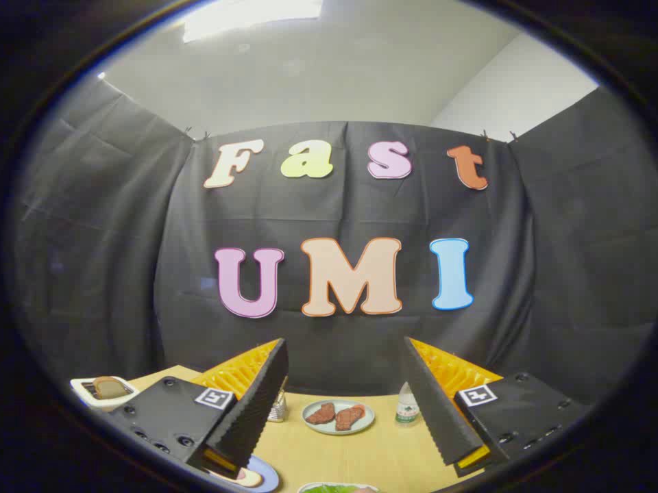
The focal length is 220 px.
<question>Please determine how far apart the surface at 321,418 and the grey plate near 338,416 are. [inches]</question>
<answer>approximately 2.0 inches</answer>
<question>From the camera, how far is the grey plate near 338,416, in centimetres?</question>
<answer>approximately 45.4 centimetres</answer>
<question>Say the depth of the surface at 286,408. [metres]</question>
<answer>approximately 0.496 metres</answer>
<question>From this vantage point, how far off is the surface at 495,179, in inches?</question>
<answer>approximately 28.3 inches</answer>
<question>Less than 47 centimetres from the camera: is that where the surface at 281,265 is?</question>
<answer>no</answer>
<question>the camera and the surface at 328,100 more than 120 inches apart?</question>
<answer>no</answer>
